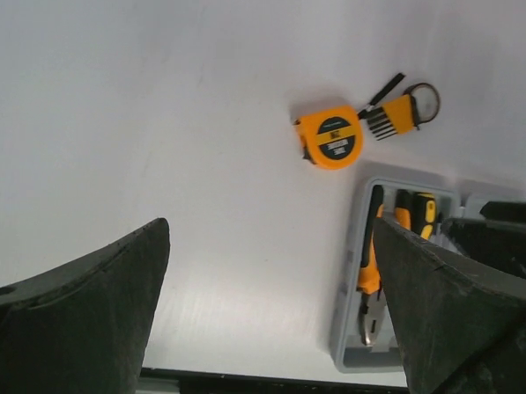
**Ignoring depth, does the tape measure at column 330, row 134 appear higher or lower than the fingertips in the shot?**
higher

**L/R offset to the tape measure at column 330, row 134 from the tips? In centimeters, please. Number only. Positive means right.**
5.5

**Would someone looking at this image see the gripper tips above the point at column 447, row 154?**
no

